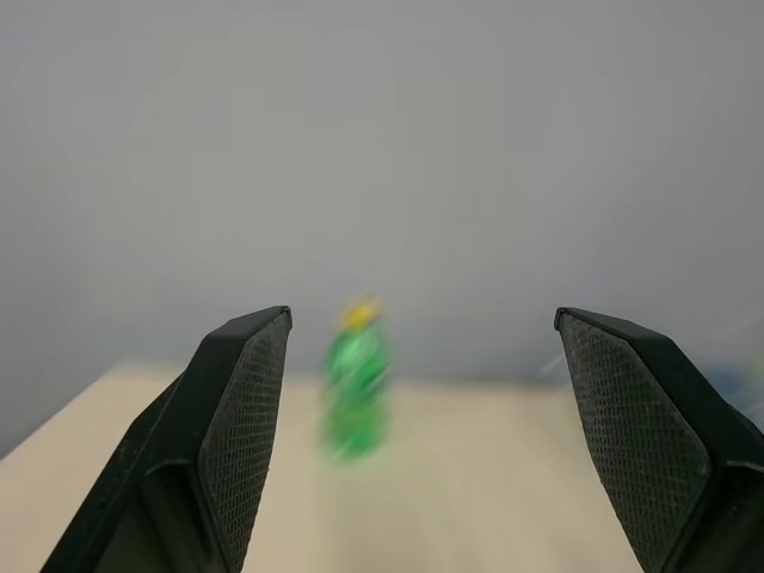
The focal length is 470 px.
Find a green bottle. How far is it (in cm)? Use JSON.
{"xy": [355, 381], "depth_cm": 47.4}
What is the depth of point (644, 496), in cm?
7.1
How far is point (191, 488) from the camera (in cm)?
5.8
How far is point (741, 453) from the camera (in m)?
0.06
